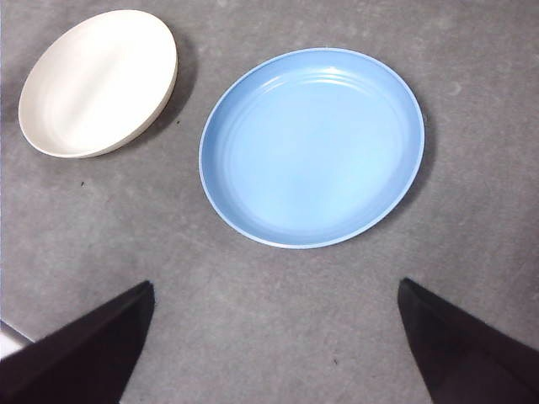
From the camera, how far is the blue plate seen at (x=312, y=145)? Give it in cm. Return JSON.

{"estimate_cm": 35}

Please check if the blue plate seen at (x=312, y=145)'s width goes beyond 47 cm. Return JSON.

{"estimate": false}

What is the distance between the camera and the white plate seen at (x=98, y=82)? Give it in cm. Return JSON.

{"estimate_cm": 45}

